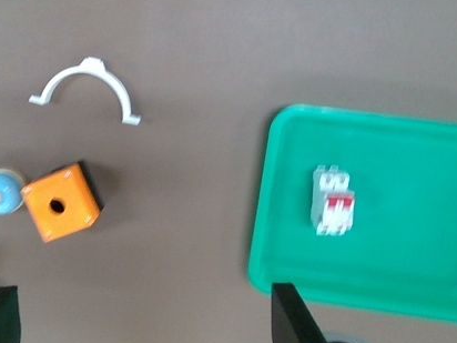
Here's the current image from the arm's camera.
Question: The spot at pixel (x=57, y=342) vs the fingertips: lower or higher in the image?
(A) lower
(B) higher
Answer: (A)

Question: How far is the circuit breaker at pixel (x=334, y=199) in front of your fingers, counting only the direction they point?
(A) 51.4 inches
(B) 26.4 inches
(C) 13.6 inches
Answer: (C)

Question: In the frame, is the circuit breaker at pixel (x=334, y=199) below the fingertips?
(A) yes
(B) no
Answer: (B)

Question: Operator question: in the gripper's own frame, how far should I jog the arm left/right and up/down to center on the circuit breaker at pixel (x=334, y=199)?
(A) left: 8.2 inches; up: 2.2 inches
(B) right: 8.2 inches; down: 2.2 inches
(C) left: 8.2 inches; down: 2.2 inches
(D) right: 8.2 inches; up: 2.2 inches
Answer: (B)

